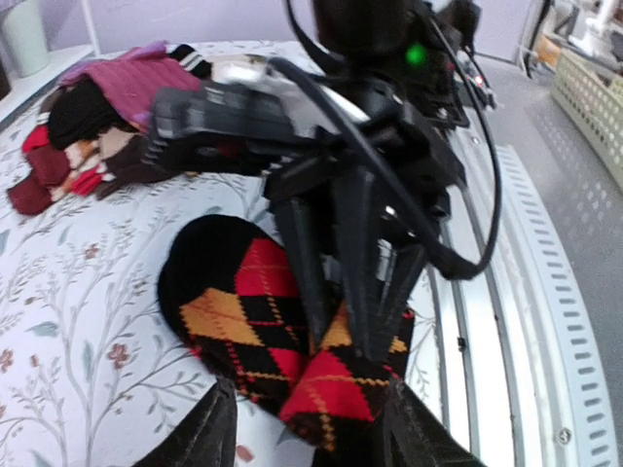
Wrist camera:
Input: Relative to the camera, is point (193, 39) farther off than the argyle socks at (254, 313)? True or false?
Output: True.
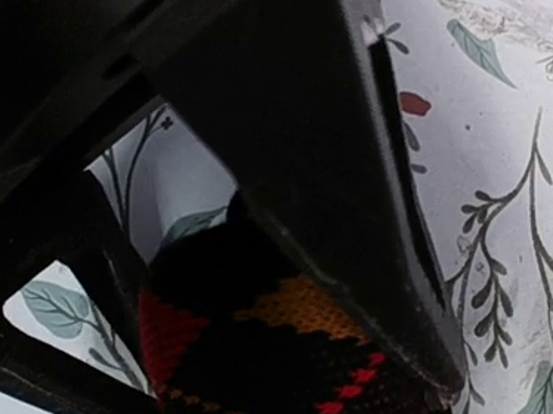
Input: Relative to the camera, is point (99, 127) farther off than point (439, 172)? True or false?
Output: False.
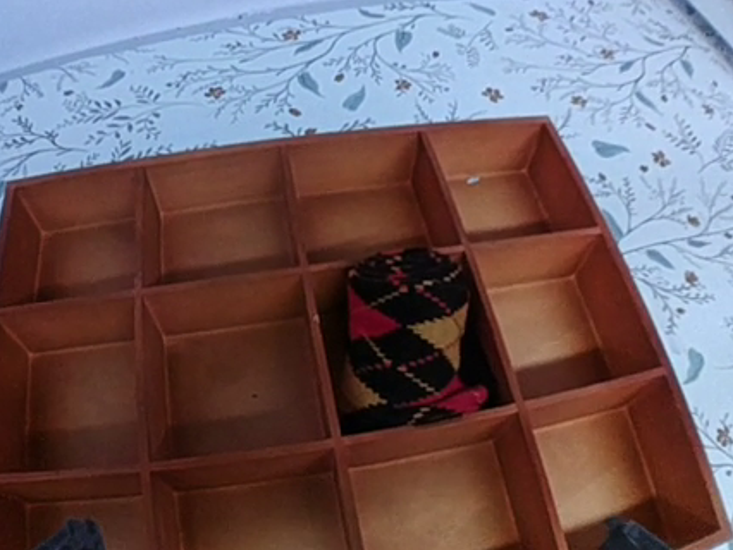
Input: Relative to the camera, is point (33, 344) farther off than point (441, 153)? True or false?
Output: False.
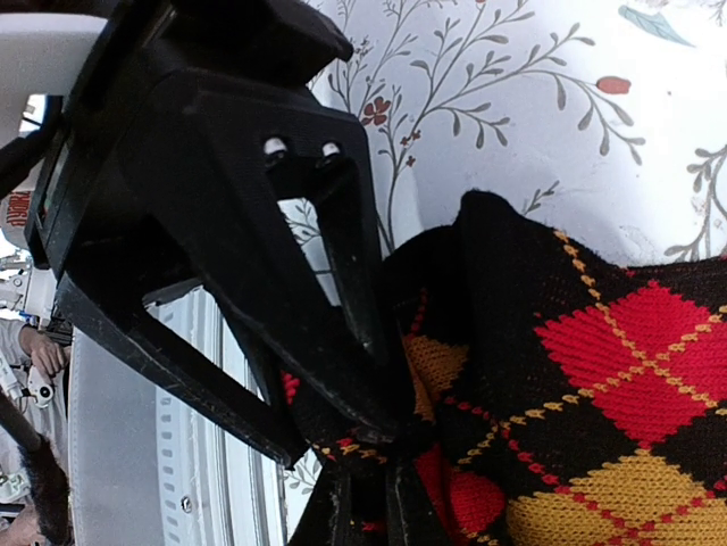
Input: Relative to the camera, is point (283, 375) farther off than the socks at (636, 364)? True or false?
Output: True.
